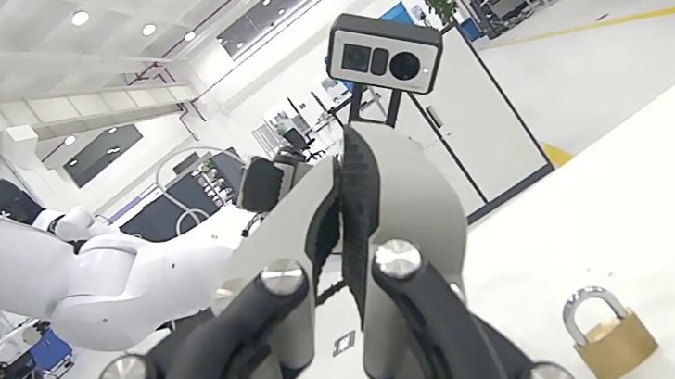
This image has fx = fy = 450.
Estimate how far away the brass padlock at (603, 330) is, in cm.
28.3
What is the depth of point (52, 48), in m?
5.15
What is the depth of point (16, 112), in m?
5.30
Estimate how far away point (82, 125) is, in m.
5.97
